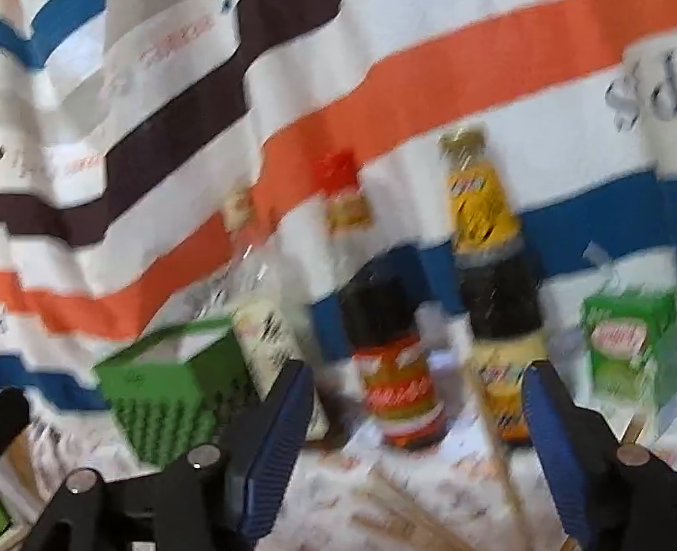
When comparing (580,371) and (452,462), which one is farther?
(580,371)

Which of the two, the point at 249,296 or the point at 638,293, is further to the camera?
the point at 249,296

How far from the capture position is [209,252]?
19.31 inches

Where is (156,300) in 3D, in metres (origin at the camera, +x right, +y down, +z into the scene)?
(-0.219, 0.031, 0.503)

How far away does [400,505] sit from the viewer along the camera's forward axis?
0.348 meters

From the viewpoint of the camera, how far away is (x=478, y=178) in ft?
0.915

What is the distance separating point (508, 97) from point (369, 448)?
318 millimetres

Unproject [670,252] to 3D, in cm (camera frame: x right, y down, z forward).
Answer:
(24.2, -1.4, 26.0)

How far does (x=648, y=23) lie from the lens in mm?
163

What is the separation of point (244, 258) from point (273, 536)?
0.304m

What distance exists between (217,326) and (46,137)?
0.382m

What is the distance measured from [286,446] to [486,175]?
237mm

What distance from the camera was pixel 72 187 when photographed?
0.525 m

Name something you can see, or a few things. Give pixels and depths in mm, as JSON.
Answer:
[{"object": "dark yellow-necked bottle", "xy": [491, 300], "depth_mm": 290}, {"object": "green carton", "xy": [630, 344], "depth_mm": 258}, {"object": "green perforated holder box", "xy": [168, 395], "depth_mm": 389}]

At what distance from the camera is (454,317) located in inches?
13.54

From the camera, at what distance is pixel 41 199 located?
1.631ft

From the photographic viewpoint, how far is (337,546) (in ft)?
1.299

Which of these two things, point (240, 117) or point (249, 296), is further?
point (240, 117)
